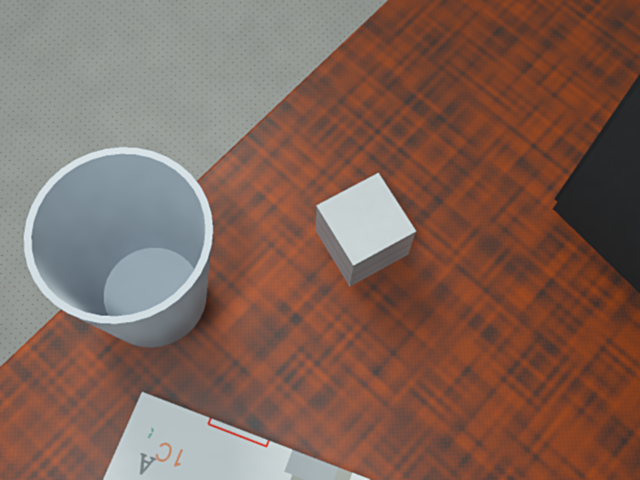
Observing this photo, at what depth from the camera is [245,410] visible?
1.530 feet

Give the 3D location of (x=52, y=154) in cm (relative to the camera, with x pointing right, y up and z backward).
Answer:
(-43.9, 14.0, -149.6)

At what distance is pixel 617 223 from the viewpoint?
46.2 cm

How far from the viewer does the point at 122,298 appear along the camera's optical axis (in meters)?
0.481

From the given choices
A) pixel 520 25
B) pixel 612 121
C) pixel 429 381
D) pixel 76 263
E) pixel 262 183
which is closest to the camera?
pixel 612 121

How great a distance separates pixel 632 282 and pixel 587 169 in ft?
0.256

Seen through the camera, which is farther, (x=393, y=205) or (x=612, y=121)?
(x=393, y=205)

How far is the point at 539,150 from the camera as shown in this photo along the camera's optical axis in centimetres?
51.9

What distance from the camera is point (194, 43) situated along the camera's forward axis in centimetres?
157.1

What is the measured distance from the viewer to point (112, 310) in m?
0.479

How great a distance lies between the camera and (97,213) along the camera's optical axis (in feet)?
1.450

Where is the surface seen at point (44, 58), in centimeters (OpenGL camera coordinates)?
(-47.0, 31.0, -155.6)

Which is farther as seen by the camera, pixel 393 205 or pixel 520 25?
pixel 520 25

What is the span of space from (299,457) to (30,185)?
3.789ft

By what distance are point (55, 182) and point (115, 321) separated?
7.0 cm

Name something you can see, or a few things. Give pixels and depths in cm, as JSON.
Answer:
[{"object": "cup", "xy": [123, 244], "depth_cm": 47.8}]

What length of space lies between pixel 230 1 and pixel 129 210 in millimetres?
1219

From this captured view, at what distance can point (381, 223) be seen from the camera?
463 millimetres
